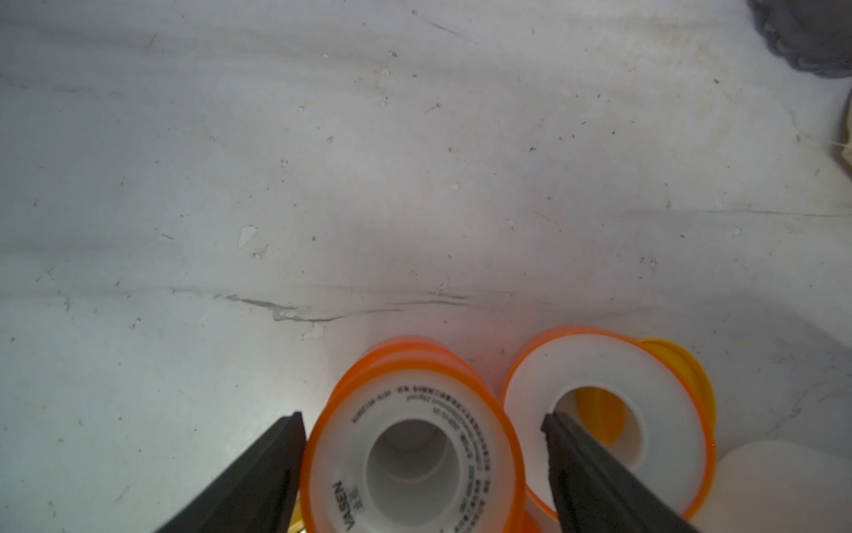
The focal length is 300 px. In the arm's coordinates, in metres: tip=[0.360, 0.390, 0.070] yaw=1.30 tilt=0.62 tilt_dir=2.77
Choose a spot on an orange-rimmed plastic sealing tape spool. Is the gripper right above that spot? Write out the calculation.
Orange-rimmed plastic sealing tape spool: pixel (416, 396)
Going straight down, the gripper lands at: (421, 427)
Gap right in the picture: about -0.002 m
Gap up in the picture: about 0.010 m
Picture right, in the arm's axes = (cos(yaw), sin(yaw)) = (cos(1.30), sin(1.30)) = (0.267, 0.964)
Picture up, in the arm's axes = (-sin(yaw), cos(yaw)) = (-0.964, 0.267)
Move = gap right * picture right + gap up * picture up = -0.002 * (0.267, 0.964) + 0.010 * (-0.964, 0.267) = (-0.010, 0.001) m
Goal = tip + move = (0.360, 0.390) + (-0.010, 0.001) = (0.350, 0.391) m
Distance to move = sqrt((-0.010)^2 + 0.001^2) = 0.010 m
Lined up (within 0.02 m)? 0.010 < 0.02, so yes
